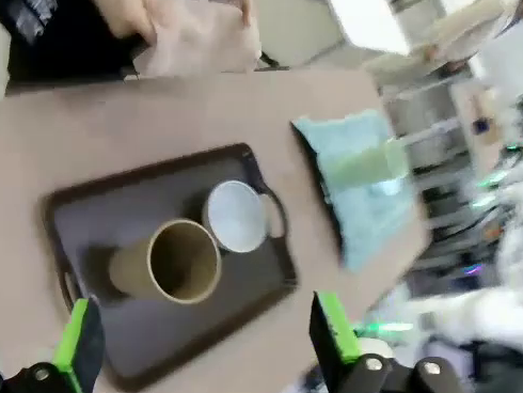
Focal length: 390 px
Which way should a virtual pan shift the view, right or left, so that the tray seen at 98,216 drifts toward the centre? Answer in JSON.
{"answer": "left"}

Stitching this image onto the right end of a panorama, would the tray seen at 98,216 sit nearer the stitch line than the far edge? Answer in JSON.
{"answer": "yes"}

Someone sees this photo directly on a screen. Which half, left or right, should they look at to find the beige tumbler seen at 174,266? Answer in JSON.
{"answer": "left"}

